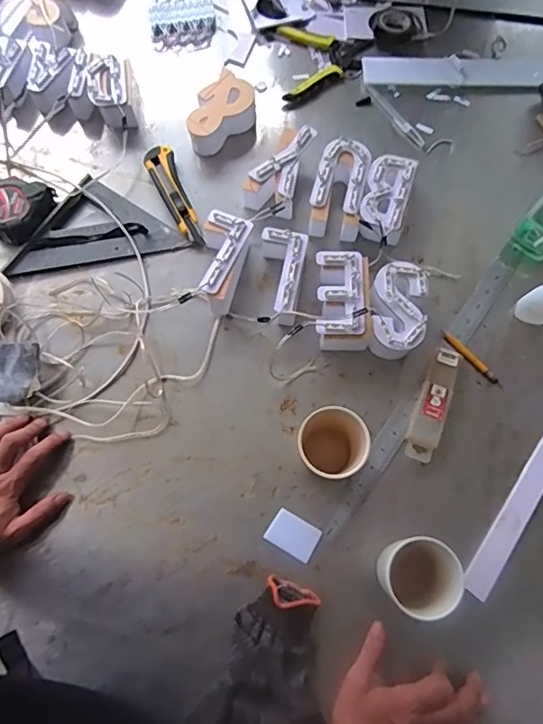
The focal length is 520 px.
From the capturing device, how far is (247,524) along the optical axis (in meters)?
0.596

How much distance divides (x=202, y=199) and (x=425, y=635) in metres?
0.608

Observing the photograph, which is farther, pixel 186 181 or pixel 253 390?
pixel 186 181

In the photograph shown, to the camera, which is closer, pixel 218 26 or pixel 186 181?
pixel 186 181

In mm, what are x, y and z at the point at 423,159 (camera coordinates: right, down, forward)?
(219, -292, 749)

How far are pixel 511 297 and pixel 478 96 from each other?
0.330 metres

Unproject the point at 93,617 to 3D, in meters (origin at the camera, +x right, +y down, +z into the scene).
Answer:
(-0.195, 0.280, 0.568)

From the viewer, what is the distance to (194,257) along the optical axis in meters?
0.699

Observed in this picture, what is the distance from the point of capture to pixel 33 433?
23.80 inches

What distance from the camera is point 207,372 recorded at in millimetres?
649

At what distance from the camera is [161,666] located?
54.6cm

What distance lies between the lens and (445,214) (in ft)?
2.391

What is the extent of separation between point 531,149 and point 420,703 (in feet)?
2.390

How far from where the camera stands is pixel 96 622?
0.565m

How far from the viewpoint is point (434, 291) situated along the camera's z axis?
26.38 inches

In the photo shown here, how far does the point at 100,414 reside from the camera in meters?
0.630

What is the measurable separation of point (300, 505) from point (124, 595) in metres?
0.220

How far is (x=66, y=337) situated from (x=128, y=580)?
305mm

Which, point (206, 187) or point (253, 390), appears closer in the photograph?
point (253, 390)

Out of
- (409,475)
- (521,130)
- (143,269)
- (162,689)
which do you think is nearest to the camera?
(162,689)

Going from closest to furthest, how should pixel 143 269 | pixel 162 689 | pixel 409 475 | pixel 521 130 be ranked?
pixel 162 689
pixel 409 475
pixel 143 269
pixel 521 130

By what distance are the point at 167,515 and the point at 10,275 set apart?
1.225 feet

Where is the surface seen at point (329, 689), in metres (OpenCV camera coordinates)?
(0.061, 0.340, 0.540)
